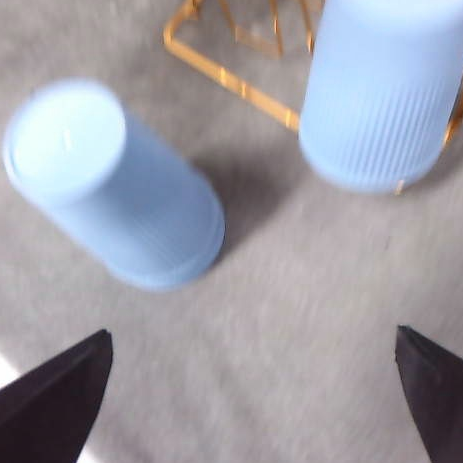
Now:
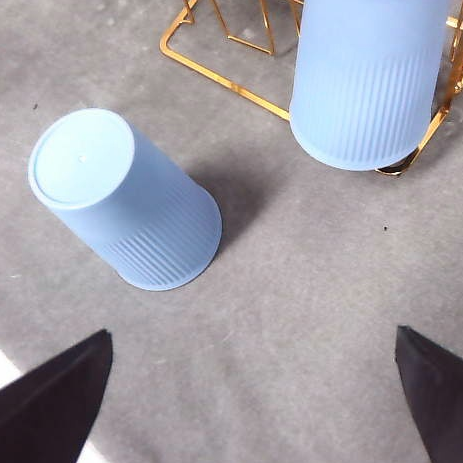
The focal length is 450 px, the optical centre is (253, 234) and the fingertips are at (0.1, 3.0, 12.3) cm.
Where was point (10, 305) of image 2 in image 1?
[2, 299]
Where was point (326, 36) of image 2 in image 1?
[341, 57]
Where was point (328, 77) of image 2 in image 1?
[343, 97]
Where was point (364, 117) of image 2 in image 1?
[378, 137]
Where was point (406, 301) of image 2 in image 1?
[407, 314]
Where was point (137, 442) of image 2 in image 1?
[129, 445]
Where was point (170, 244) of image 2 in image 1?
[167, 245]
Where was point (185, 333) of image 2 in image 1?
[180, 337]
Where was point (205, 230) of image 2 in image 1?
[205, 233]
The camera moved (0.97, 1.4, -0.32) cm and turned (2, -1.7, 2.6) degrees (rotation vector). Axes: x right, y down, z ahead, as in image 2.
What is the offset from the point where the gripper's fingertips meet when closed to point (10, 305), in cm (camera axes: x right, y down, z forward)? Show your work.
Same point in image 1: (2, 299)
Lens distortion: small
Corrected for the turn = (2, 299) rotated by (-2, 1.7, -2.6) degrees = (21, 325)
Disparity in y = 325 - 305 = 20 px
Pixels from centre = 325 - 234 = 91 px
Depth = (focal length * move down - pixels from centre * move ahead) / disparity = (450 * 1.4 - 91 * (-0.32)) / 20 = (630 - (-29.12)) / 20 = 659.12 / 20 = 33.0 cm
Right of the camera = (x - centre x) * depth / focal length = (10 - 253) * 33.0 / 450 = -17.8 cm
Down from the camera = (y - centre y) * depth / focal length = (305 - 234) * 33.0 / 450 = 5.2 cm
From the fingertips = (right, down, depth) - fingertips = (-17.8, 5.2, 33.0) - (0.1, 3.0, 12.3) = (-17.9, 2.2, 20.7) cm
Is that point where the fingertips would close? no
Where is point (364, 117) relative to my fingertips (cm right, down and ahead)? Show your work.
Same point in image 1: (378, 137)
Lens distortion: small
Corrected for the turn = (378, 137) rotated by (-2, 1.7, -2.6) degrees = (387, 147)
Disparity in y = 147 - 117 = 30 px
Pixels from centre = 147 - 234 = -87 px
Depth = (focal length * move down - pixels from centre * move ahead) / disparity = (450 * 1.4 - (-87) * (-0.32)) / 30 = (630 - 27.84) / 30 = 602.16 / 30 = 20.1 cm
Right of the camera = (x - centre x) * depth / focal length = (364 - 253) * 20.1 / 450 = 5.0 cm
Down from the camera = (y - centre y) * depth / focal length = (117 - 234) * 20.1 / 450 = -5.2 cm
From the fingertips = (right, down, depth) - fingertips = (5.0, -5.2, 20.1) - (0.1, 3.0, 12.3) = (4.9, -8.2, 7.8) cm
Is that point where the fingertips would close? no
